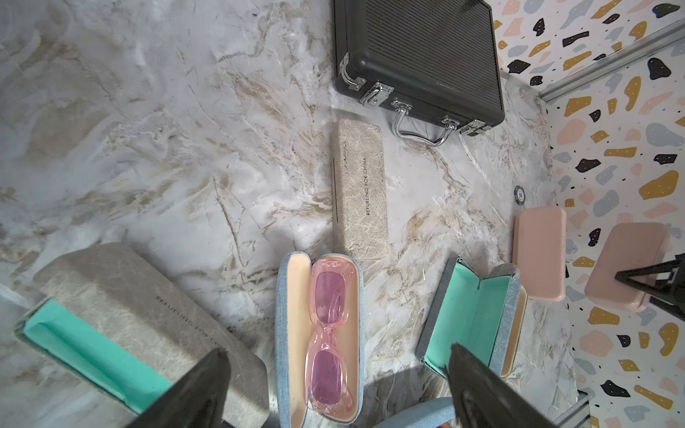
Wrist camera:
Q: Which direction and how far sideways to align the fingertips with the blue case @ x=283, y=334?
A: Left 4.8 centimeters
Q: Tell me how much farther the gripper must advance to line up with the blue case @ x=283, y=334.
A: 8.4 centimeters
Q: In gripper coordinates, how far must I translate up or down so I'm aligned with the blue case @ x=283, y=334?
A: Down 8.9 centimeters
